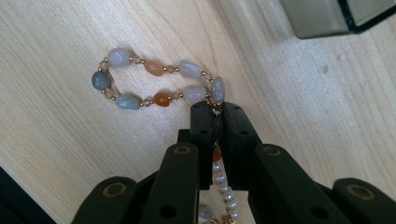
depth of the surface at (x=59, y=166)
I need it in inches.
About 4.8 in from the camera.

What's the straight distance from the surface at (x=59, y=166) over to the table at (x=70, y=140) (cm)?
2.0 cm or so.

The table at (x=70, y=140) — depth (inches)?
Around 4.6 in.

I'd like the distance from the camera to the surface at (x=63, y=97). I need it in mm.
The camera is 111 mm from the surface at (x=63, y=97).

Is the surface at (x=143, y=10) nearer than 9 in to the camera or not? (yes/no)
yes

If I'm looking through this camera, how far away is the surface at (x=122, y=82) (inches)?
Roughly 4.3 in.

